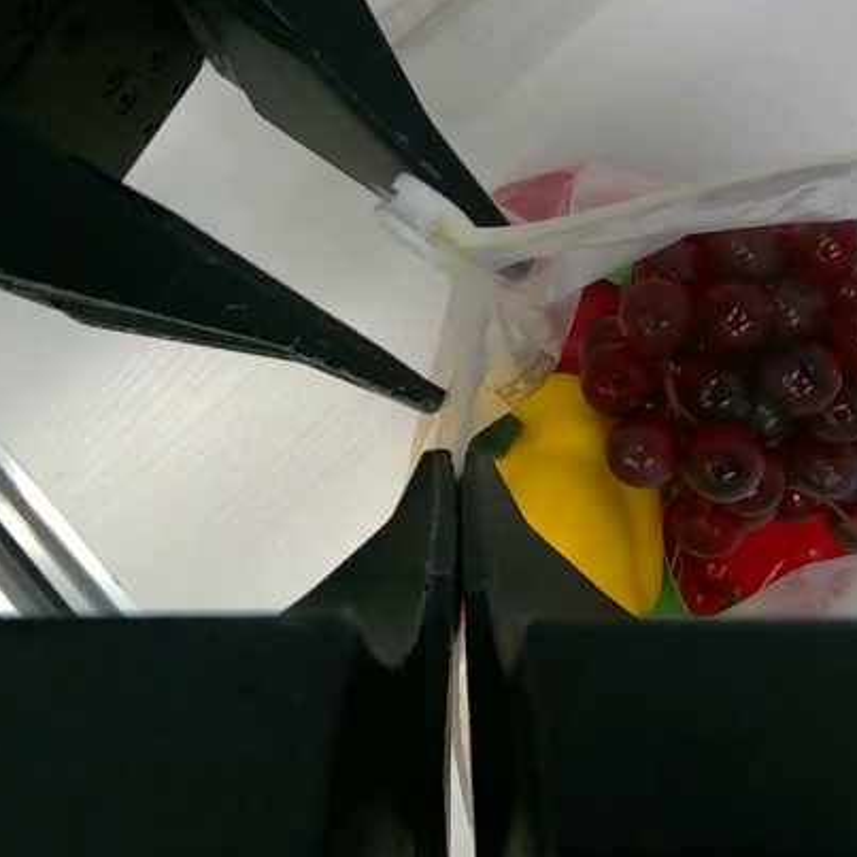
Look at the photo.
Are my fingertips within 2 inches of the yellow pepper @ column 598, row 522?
No
